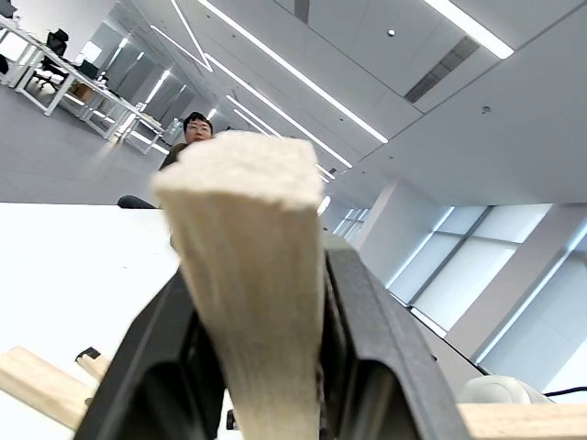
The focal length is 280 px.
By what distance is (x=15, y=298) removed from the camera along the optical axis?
1.122 feet

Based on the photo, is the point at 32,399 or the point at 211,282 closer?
the point at 211,282

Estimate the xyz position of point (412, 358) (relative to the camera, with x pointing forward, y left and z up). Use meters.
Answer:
(0.052, -0.023, -0.024)

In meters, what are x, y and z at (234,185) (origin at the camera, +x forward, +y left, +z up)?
(0.048, 0.010, 0.008)

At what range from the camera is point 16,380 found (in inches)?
9.67

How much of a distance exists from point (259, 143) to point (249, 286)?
3.2cm

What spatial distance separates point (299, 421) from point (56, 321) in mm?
415

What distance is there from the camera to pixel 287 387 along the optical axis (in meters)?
0.065

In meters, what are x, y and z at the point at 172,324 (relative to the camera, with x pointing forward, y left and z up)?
(0.056, 0.024, -0.019)

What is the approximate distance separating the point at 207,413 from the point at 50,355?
36.2 cm

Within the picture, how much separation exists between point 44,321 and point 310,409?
0.417 m

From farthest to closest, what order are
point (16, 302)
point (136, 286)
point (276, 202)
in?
1. point (136, 286)
2. point (16, 302)
3. point (276, 202)

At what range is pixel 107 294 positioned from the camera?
455 mm

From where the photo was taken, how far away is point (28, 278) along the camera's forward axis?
1.258ft

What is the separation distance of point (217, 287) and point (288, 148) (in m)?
0.033

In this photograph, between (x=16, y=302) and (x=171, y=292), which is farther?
(x=16, y=302)

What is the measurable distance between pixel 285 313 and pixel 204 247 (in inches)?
0.79

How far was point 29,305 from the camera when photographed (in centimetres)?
34.7

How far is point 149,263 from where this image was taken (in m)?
0.636

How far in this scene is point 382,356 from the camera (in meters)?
0.051

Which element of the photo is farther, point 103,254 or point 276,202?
point 103,254

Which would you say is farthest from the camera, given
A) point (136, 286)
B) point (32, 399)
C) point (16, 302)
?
point (136, 286)

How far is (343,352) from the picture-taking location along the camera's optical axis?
0.054 metres
